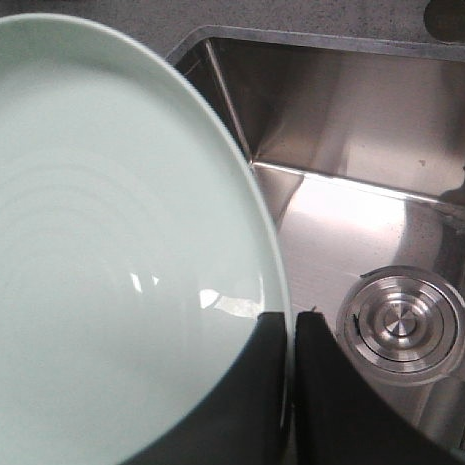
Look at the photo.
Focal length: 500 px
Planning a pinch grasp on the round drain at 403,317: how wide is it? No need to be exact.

125 millimetres

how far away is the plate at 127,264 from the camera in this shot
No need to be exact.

161 millimetres

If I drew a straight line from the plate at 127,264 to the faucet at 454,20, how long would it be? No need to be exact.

357 millimetres

